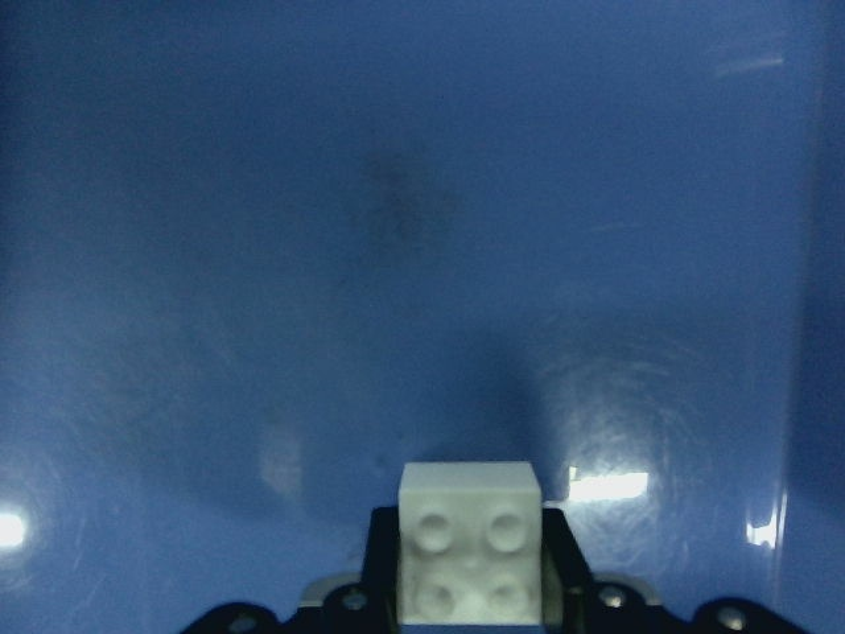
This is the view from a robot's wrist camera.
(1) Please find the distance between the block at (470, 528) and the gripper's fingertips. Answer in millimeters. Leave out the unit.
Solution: 25
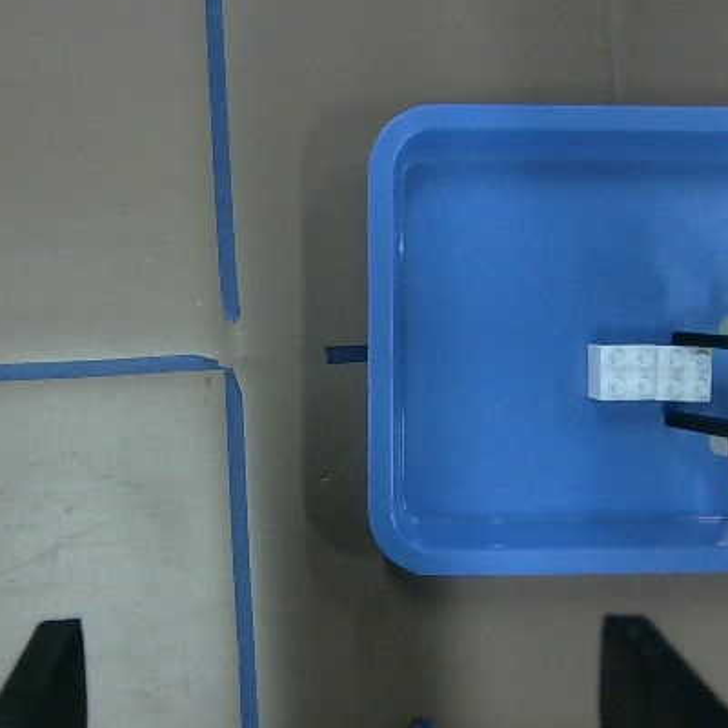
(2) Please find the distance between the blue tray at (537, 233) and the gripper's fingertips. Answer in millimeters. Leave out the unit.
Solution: 391
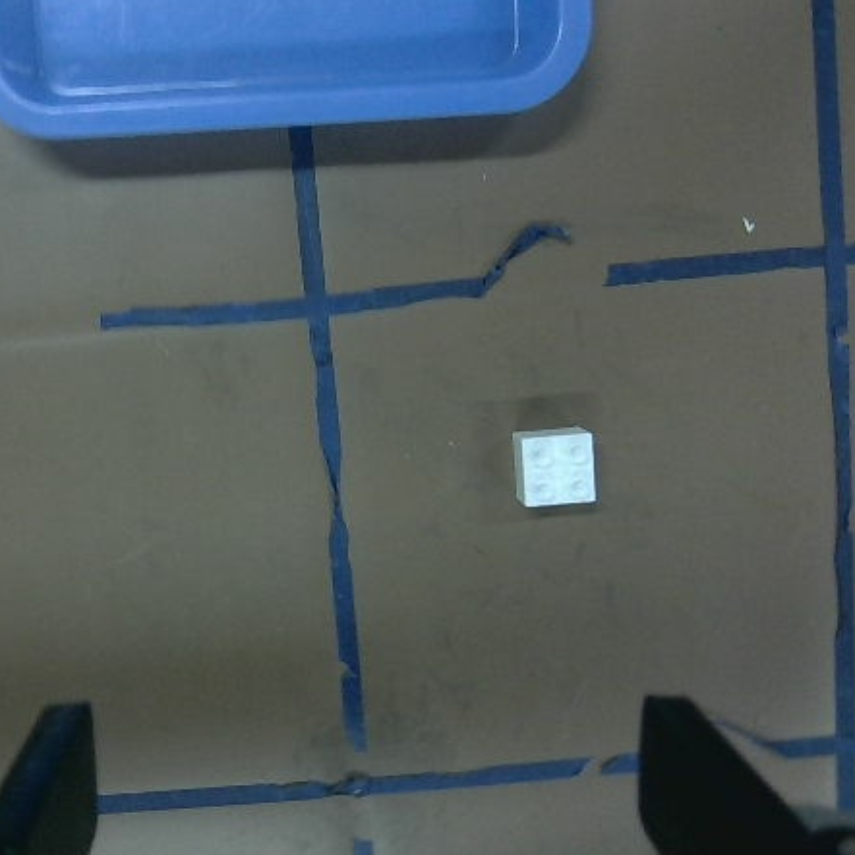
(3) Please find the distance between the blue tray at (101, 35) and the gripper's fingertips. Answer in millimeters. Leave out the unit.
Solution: 349
